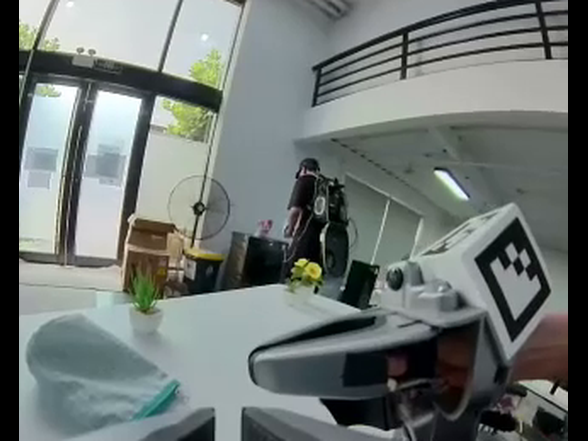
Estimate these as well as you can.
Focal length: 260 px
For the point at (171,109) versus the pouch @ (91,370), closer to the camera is the pouch @ (91,370).
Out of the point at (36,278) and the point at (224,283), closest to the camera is the point at (36,278).
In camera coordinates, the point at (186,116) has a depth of 322 cm.
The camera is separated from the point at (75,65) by 230 cm.
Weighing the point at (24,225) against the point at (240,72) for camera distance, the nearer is the point at (24,225).
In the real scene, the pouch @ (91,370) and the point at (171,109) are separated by 359 cm, point to point.
